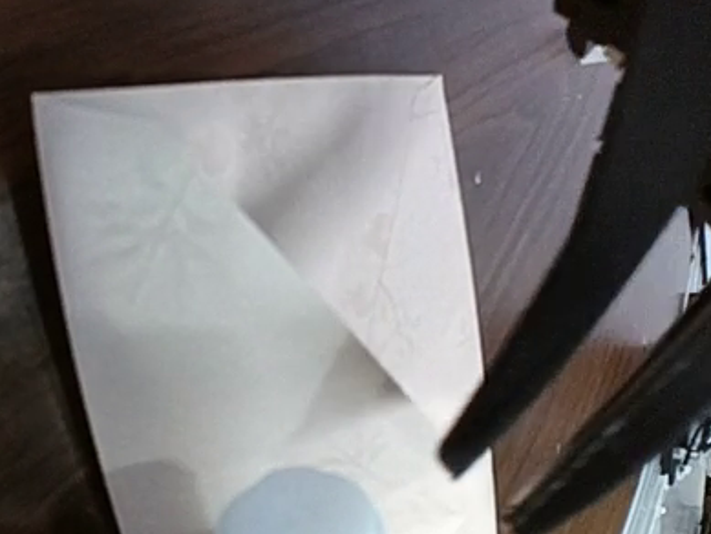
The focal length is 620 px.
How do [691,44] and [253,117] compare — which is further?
[253,117]

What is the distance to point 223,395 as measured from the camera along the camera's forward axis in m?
0.096

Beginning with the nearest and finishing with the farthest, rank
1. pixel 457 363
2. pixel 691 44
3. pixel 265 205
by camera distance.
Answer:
pixel 691 44 → pixel 265 205 → pixel 457 363

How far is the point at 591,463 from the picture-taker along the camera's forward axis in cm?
6.6

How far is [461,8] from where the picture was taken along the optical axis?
0.560 ft

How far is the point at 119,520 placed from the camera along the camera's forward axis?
79 millimetres

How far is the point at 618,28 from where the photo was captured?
10.7 cm

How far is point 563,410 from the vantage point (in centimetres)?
23.0

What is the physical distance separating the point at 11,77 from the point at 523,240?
0.163 meters

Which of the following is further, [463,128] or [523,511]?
[463,128]

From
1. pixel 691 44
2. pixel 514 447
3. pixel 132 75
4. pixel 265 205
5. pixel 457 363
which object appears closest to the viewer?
pixel 691 44

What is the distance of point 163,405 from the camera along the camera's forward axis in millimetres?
87

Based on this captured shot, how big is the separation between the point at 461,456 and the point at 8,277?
61 mm

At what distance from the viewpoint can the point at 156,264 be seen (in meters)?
0.087

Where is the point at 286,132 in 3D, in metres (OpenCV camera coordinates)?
(-0.012, -0.024, 0.109)

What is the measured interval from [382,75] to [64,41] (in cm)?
7.7

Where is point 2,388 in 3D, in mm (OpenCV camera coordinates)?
(-44, 15, 67)

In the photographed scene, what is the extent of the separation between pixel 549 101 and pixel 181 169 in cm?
17.6

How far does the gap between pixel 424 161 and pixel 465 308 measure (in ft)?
0.133

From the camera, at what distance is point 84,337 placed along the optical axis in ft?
0.252

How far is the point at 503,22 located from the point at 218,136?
0.454ft

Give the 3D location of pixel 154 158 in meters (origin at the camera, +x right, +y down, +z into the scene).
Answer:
(-0.030, -0.016, 0.087)

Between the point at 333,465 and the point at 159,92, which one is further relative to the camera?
the point at 333,465
